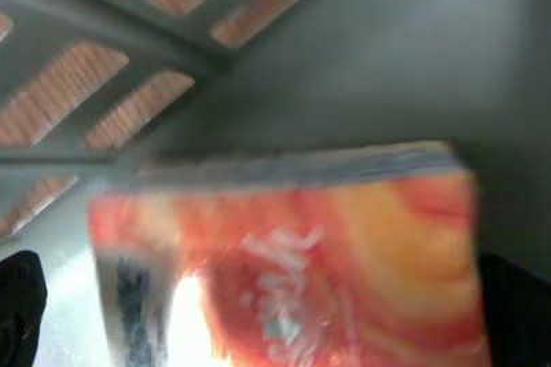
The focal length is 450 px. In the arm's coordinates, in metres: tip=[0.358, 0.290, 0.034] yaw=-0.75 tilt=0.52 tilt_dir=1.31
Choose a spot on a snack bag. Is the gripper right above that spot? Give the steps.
Snack bag: pixel (285, 261)
Going straight down, the gripper lands at: (249, 278)
Error right in the picture ≈ 0.011 m
Error up in the picture ≈ 0.010 m
Picture right, in the arm's axes = (cos(yaw), sin(yaw)) = (cos(-0.75), sin(-0.75)) = (0.732, -0.682)
Picture up, in the arm's axes = (-sin(yaw), cos(yaw)) = (0.682, 0.732)
Move = error right × picture right + error up × picture up = 0.011 × (0.732, -0.682) + 0.010 × (0.682, 0.732) = (0.015, 0.000) m
Target = tip + move = (0.358, 0.290) + (0.015, 0.000) = (0.373, 0.290) m
Distance to move = √(0.015² + 0.000²) = 0.015 m
Lined up (within 0.02 m)? 0.015 < 0.02, so yes
